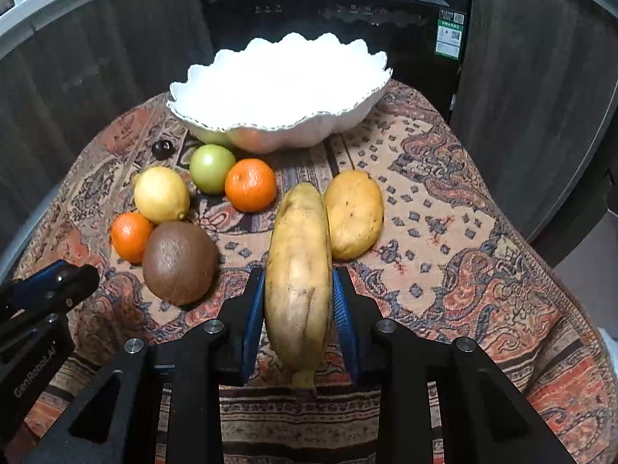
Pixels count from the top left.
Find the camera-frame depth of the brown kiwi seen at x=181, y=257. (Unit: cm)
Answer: 17.5 centimetres.
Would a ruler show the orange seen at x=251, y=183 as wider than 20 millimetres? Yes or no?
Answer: Yes.
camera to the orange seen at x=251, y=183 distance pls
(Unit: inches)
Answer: 9.0 inches.
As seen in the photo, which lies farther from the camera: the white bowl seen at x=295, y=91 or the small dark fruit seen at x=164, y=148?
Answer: The white bowl.
